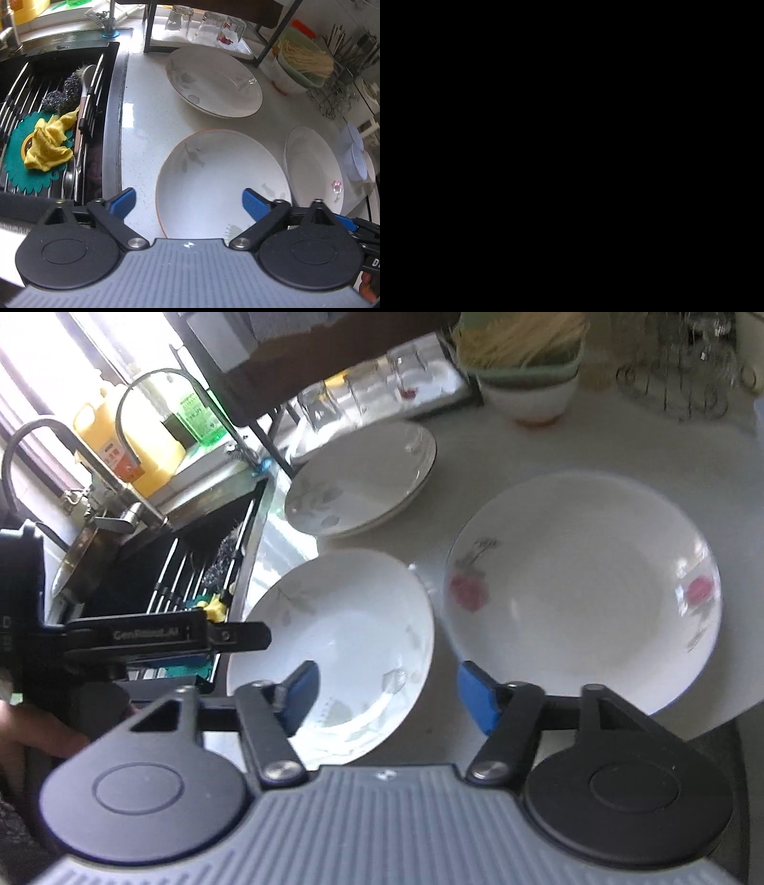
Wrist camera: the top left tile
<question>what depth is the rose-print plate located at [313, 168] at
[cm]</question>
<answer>30.2 cm or so.</answer>
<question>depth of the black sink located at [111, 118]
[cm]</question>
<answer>The black sink located at [111, 118] sits about 23.7 cm away.</answer>
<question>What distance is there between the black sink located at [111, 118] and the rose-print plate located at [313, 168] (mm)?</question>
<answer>Somewhere around 386 mm.</answer>
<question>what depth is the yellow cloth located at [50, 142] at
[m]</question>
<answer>That's 0.232 m.</answer>
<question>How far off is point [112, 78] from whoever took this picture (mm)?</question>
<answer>269 mm, roughly.</answer>
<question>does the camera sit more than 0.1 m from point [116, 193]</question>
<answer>Yes.</answer>
